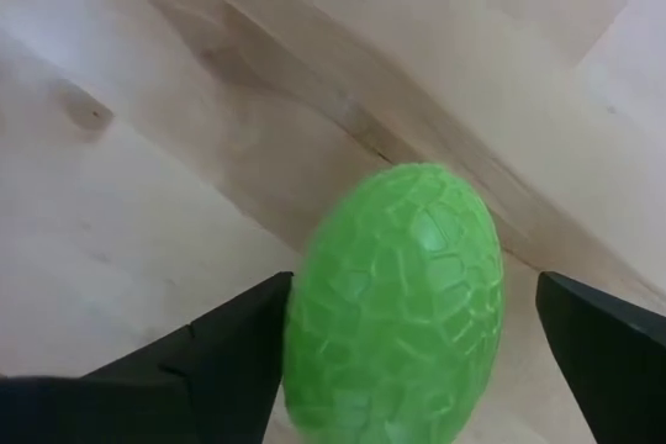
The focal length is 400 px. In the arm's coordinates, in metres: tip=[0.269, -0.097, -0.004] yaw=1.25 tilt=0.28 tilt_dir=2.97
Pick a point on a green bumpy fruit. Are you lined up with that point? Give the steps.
Green bumpy fruit: pixel (394, 328)
Going straight down, the gripper lands at: (430, 290)
Gap right in the picture: about -0.009 m
Gap up in the picture: about 0.000 m
Picture right, in the arm's axes = (cos(yaw), sin(yaw)) = (cos(1.25), sin(1.25)) = (0.315, 0.949)
Picture up, in the arm's axes = (-sin(yaw), cos(yaw)) = (-0.949, 0.315)
Move = gap right * picture right + gap up * picture up = -0.009 * (0.315, 0.949) + 0.000 * (-0.949, 0.315) = (-0.003, -0.009) m
Goal = tip + move = (0.269, -0.097) + (-0.003, -0.009) = (0.266, -0.106) m
Distance to move = sqrt((-0.003)^2 + (-0.009)^2) = 0.009 m
Lined up (within 0.02 m)? 0.009 < 0.02, so yes
